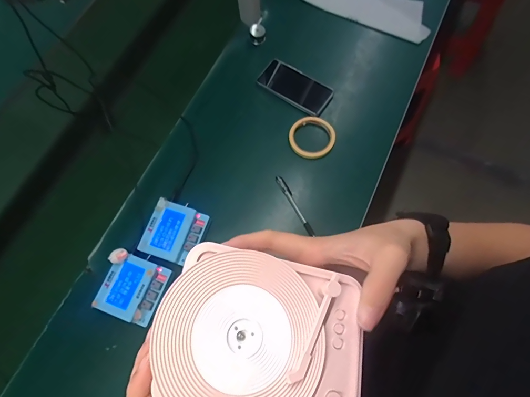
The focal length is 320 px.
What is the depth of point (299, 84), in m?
0.710
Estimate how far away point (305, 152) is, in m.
0.669
